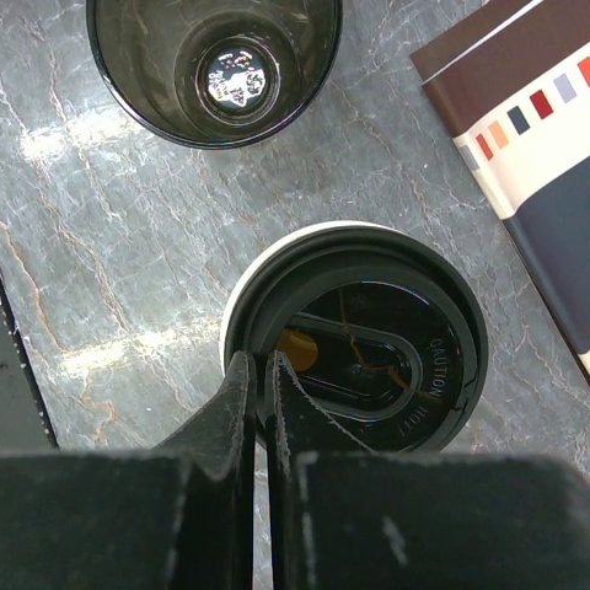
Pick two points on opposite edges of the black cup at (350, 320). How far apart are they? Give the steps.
Real size ~ 8.4 cm
Endpoints: (253, 266), (479, 392)
Size in pixels = sqrt((479 - 253)**2 + (392 - 266)**2) = 259 px
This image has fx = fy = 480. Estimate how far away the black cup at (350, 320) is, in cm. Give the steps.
Depth = focal length * real size / size in pixels = 480 * 8.4 / 259 = 15.6 cm
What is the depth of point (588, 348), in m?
0.270
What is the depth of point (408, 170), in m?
0.263
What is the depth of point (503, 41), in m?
0.248
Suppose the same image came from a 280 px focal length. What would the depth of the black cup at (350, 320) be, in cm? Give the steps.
Depth = focal length * real size / size in pixels = 280 * 8.4 / 259 = 9.1 cm
